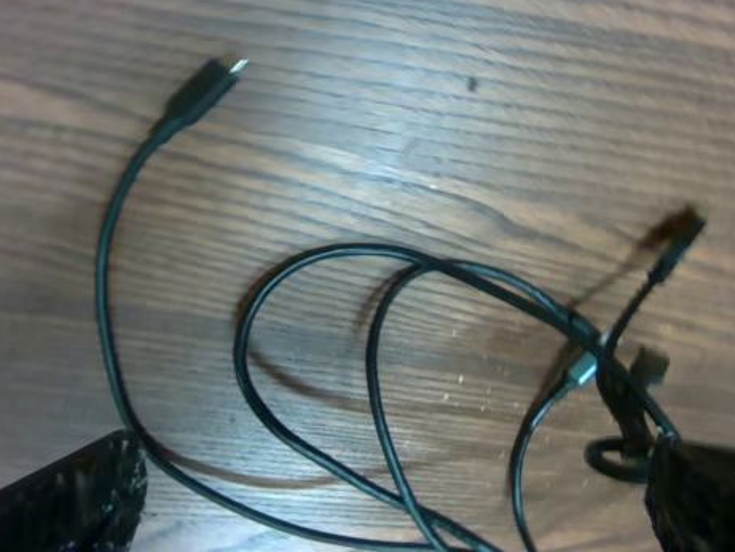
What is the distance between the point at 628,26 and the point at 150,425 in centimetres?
25.6

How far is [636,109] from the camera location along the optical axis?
22.0 cm

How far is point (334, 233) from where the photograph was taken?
0.207 metres

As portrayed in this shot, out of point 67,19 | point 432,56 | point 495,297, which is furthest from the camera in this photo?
point 495,297

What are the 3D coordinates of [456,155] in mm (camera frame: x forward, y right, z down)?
(209, 37, -49)

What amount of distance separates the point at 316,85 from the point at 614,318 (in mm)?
172

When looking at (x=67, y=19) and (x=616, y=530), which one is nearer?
(x=67, y=19)

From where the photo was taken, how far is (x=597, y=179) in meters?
0.223

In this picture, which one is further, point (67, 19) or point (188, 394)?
point (188, 394)

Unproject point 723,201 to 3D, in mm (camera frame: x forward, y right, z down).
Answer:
(239, 173, -36)

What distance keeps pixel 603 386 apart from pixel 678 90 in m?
0.142

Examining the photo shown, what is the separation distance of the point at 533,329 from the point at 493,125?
9.3 centimetres

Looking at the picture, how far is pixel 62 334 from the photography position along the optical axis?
197 mm

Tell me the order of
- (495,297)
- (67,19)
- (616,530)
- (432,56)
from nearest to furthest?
(67,19) → (432,56) → (495,297) → (616,530)

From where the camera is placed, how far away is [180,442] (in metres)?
0.215

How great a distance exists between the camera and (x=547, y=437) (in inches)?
9.83

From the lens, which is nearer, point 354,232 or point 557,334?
point 354,232

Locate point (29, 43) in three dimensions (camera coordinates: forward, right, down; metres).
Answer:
(0.175, -0.109, -0.075)

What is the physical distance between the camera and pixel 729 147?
233mm

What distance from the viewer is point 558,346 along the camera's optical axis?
0.239 metres

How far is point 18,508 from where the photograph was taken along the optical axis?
6.8 centimetres

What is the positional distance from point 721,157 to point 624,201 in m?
0.056

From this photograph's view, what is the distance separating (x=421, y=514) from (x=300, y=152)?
0.162 meters
